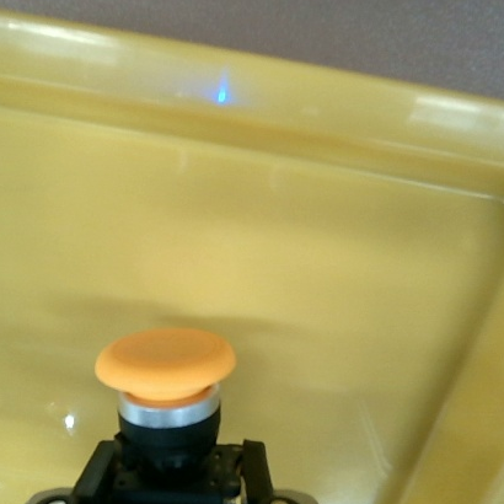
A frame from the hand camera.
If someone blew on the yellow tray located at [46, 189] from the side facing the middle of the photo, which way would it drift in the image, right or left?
left
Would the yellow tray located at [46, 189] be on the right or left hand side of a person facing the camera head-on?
right
